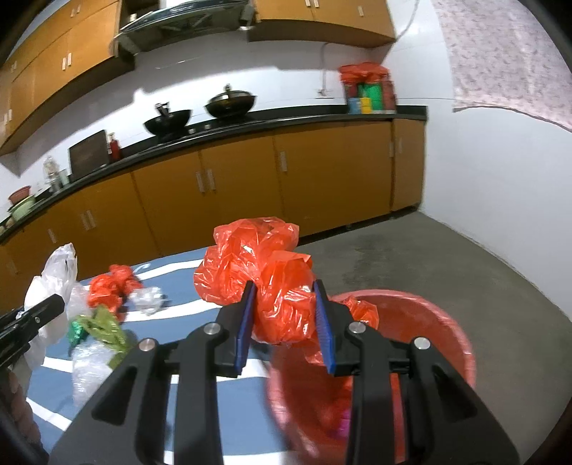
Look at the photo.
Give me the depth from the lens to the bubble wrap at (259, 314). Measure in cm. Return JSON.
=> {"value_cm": null}
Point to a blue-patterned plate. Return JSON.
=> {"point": null}
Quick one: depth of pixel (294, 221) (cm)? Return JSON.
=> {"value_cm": 128.0}
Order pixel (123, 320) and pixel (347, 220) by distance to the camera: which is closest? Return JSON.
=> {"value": "pixel (123, 320)"}
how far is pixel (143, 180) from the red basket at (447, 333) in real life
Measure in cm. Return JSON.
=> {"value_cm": 124.6}
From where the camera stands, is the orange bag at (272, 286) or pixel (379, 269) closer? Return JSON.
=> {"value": "orange bag at (272, 286)"}
